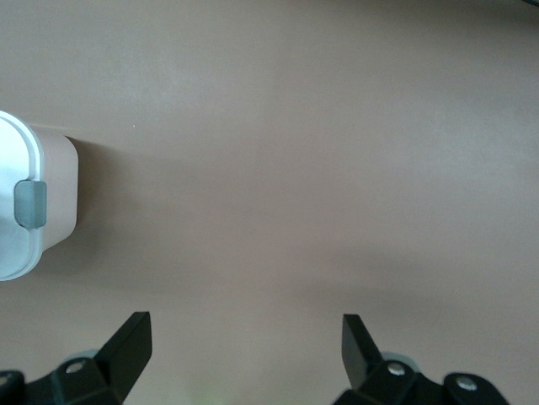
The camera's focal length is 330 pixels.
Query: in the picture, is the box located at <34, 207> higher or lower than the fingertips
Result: higher
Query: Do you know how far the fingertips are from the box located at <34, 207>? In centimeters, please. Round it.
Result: 41
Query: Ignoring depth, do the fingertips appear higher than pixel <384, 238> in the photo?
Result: no
